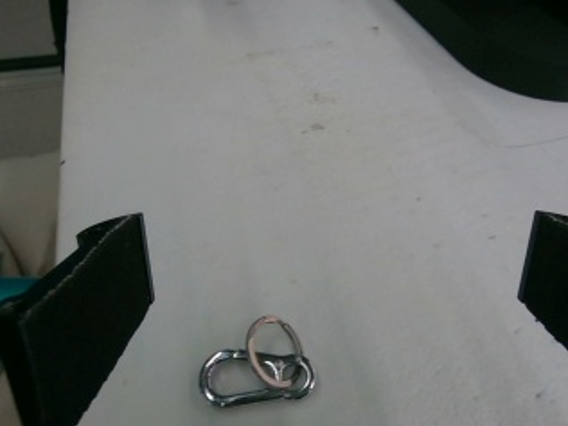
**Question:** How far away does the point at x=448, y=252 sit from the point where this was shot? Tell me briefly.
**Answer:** I'd estimate 20.7 centimetres.

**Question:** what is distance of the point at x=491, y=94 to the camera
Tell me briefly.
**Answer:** Depth: 29.0 centimetres.

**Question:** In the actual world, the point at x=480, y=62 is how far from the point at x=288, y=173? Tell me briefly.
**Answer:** Somewhere around 18.4 centimetres.

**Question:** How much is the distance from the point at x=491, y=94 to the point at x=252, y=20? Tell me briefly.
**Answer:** Around 21.1 centimetres, point to point.

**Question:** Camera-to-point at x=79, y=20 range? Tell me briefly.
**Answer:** 34.7 centimetres, roughly.

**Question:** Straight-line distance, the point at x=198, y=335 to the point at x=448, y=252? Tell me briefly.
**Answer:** Just about 13.4 centimetres.

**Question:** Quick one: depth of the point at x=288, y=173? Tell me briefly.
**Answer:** The camera is 23.9 centimetres from the point at x=288, y=173.

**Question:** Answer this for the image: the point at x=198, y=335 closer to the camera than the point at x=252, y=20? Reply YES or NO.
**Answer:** YES.

